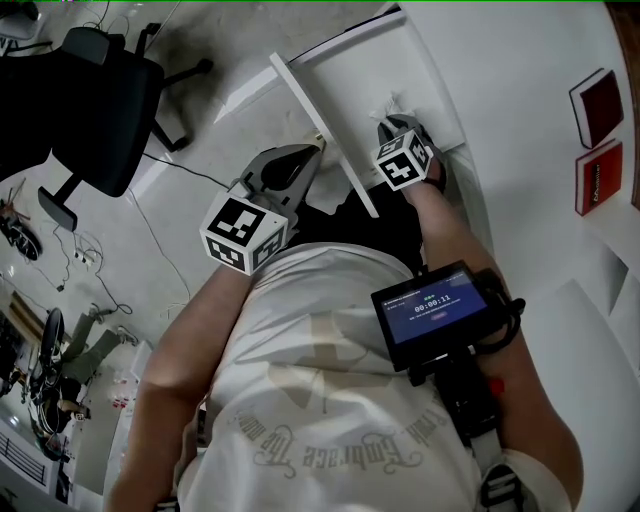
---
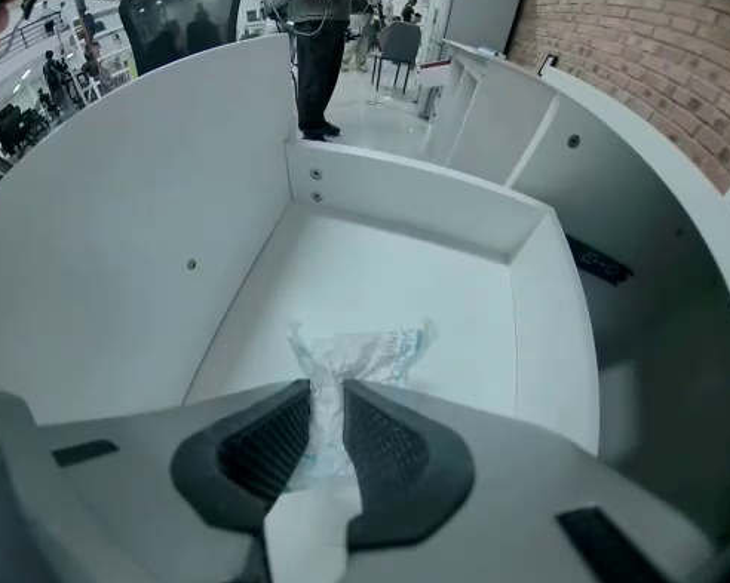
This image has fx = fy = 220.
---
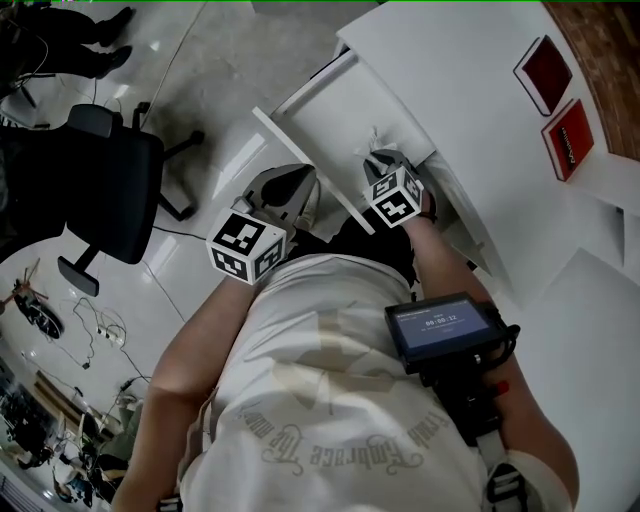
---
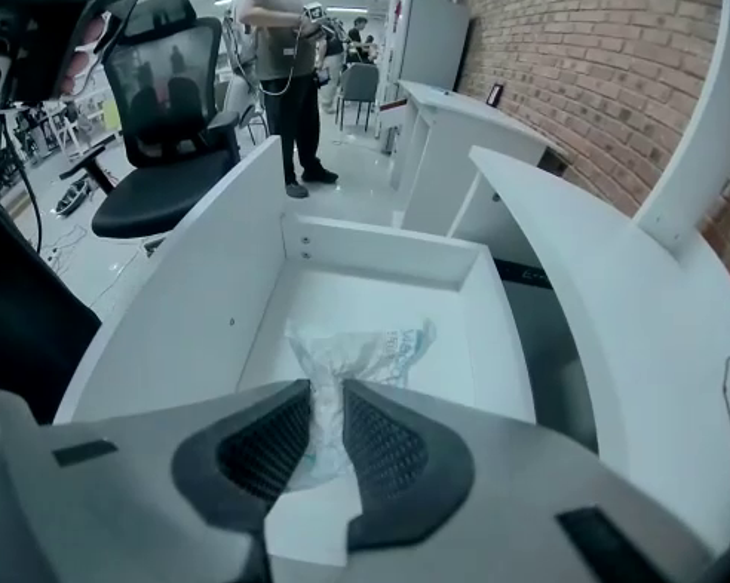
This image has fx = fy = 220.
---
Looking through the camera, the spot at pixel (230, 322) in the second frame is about 17.2 cm away.
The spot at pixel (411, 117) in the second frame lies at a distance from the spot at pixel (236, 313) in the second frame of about 226.1 cm.
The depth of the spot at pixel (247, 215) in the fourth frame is 18.2 cm.
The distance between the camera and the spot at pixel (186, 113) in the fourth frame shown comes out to 53.9 cm.
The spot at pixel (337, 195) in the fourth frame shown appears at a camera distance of 148.6 cm.
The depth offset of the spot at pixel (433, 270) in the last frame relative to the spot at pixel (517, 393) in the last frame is 13.3 cm.
